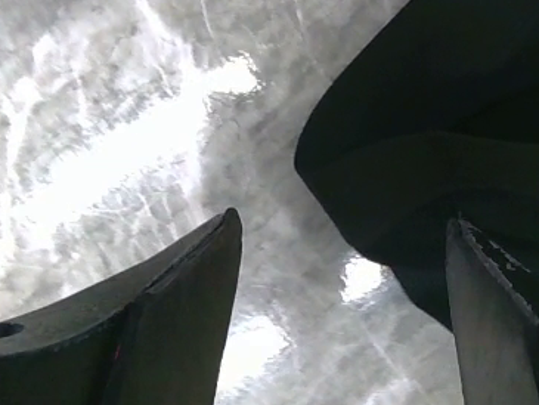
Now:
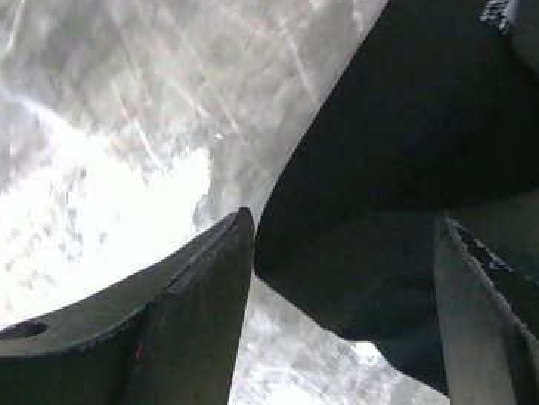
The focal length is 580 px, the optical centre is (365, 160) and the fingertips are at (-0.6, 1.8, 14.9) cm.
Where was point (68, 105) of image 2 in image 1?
out of view
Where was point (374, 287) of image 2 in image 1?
[406, 212]
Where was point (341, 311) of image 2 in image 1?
[370, 228]
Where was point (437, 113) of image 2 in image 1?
[507, 51]
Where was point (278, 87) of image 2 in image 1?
out of view
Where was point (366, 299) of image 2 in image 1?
[396, 222]
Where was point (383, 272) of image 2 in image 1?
[418, 199]
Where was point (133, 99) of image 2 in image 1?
out of view
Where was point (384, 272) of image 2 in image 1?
[419, 199]
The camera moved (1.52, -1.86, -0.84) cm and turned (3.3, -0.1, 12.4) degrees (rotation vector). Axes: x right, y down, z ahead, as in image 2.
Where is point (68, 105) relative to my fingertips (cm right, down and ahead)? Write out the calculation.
Same point in image 1: out of view, so can't triangulate
Estimated depth ≈ 18.8 cm
Right of the camera = (x − centre x) × depth / focal length = (68 − 365) × 18.8 / 580 = -9.6 cm
Down from the camera = (y − centre y) × depth / focal length = (105 − 160) × 18.8 / 580 = -1.8 cm
From the fingertips = (right, down, depth) − fingertips = (-9.6, -1.8, 18.8) − (-0.6, 1.8, 14.9) = (-9.0, -3.6, 3.9) cm
Would closing now pinch that exact spot? no
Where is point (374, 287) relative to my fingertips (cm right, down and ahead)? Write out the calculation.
Same point in image 1: (406, 212)
Lens distortion: small
Corrected for the turn = (406, 212) rotated by (-3.3, 0.1, -12.4) degrees = (421, 235)
Shift in y = 235 − 287 = -52 px
Pixels from centre = 235 − 160 = 75 px
Depth = (focal length × move down − pixels from centre × move ahead) / shift = (580 × (-1.86) − 75 × (-0.84)) / (-52) = (-1078.8 − (-63)) / (-52) = -1015.8 / (-52) = 19.5 cm
Right of the camera = (x − centre x) × depth / focal length = (374 − 365) × 19.5 / 580 = 0.3 cm
Down from the camera = (y − centre y) × depth / focal length = (287 − 160) × 19.5 / 580 = 4.3 cm
From the fingertips = (right, down, depth) − fingertips = (0.3, 4.3, 19.5) − (-0.6, 1.8, 14.9) = (0.9, 2.5, 4.6) cm
Would closing now pinch that exact spot? no
